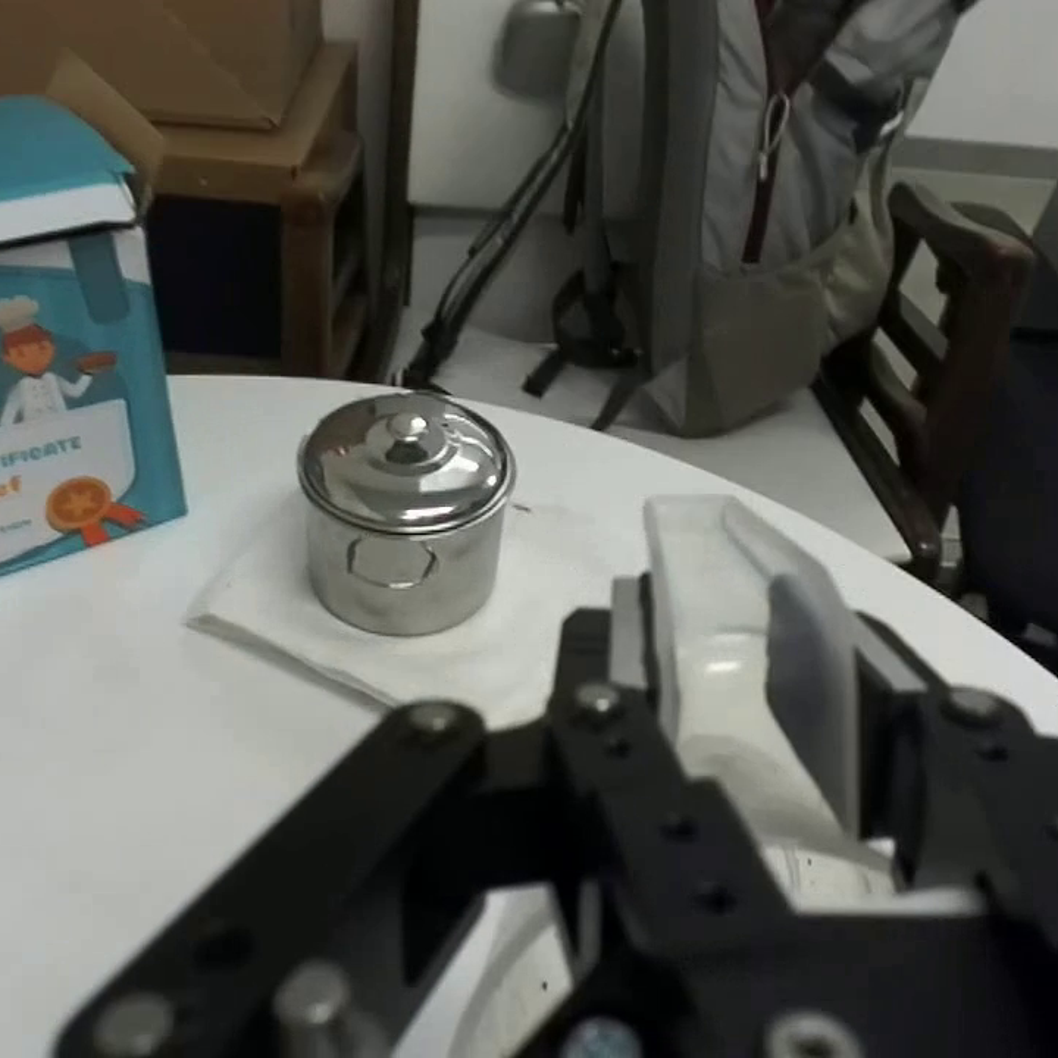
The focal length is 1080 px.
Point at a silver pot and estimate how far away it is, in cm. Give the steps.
Location: (407, 465)
Edges: (406, 394), (406, 635)
Apparent span = 635 − 394 = 241 px
Real span ≈ 11.1 cm
Distance from the camera = focal length × real span / apparent span = 1080 × 11.1 / 241 = 49.7 cm
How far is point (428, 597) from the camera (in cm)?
47.1
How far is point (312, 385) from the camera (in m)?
0.673
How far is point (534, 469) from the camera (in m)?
0.623
